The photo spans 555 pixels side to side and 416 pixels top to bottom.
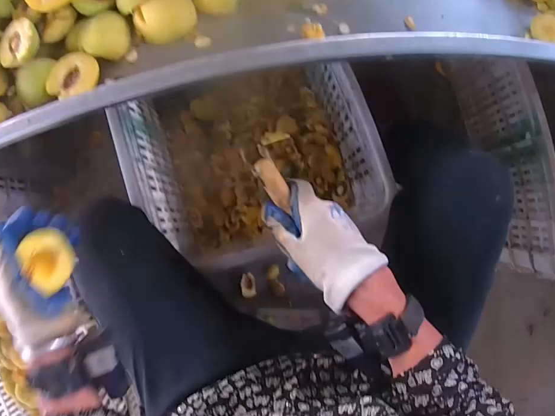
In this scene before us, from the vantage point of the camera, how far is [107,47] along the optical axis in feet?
1.131

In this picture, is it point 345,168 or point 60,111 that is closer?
point 60,111

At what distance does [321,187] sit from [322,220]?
36.0cm

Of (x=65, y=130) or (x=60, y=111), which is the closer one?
(x=60, y=111)

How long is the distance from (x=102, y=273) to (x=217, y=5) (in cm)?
32.8

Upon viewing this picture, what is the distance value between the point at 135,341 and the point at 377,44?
406 mm

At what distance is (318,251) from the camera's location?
0.324 meters

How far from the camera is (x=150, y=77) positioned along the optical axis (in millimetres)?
331

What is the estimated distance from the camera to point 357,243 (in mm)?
332

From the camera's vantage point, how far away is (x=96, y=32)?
335mm

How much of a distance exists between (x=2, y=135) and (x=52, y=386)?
0.906 feet

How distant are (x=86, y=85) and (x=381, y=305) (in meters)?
0.366

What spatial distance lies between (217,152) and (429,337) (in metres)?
0.543

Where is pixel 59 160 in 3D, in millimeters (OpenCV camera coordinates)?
(-493, -121, 739)

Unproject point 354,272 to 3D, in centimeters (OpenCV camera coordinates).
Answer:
(6.7, 5.3, 31.3)

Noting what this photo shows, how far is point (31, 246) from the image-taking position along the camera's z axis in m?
0.296

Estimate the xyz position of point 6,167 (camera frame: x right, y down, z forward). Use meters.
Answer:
(-0.551, -0.101, 0.612)

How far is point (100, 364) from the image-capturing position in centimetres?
29.1

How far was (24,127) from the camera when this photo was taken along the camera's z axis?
1.046 ft

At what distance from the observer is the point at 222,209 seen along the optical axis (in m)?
0.704
